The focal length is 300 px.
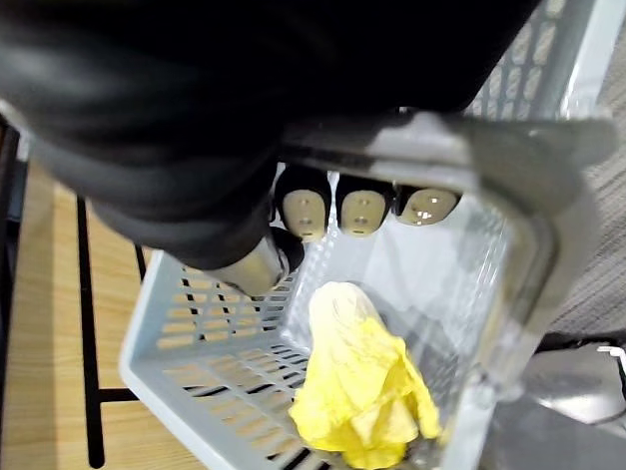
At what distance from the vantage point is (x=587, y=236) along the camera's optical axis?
6.7 cm

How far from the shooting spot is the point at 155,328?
0.892 feet

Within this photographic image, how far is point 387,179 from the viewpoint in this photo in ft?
0.249

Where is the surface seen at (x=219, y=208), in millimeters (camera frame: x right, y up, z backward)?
(-21, 6, -68)

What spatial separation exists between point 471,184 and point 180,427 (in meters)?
0.230

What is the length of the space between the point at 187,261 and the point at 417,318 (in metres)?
0.275

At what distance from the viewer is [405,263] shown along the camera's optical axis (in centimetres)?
32.4

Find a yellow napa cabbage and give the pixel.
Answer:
(361, 394)

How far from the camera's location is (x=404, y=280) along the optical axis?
322 mm

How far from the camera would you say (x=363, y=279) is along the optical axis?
34.6 cm

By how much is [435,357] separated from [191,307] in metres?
0.241

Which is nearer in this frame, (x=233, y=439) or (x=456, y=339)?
(x=233, y=439)

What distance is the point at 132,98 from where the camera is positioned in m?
0.047

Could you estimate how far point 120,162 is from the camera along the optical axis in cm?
5.4

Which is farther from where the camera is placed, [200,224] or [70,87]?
[200,224]

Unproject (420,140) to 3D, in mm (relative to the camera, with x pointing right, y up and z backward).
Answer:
(23, 20, -66)

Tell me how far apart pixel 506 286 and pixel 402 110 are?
0.069 m

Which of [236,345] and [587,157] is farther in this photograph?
[236,345]
